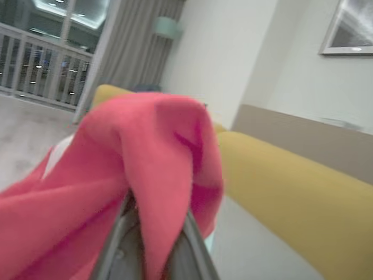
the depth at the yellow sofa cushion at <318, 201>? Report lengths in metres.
1.095 metres
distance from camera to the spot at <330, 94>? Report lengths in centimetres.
169.9 centimetres
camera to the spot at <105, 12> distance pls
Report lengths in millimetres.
3562 millimetres
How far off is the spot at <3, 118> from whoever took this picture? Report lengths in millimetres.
2578 millimetres
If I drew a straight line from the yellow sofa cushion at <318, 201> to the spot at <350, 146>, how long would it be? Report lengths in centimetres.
38.0 centimetres
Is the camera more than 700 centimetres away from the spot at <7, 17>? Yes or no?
No
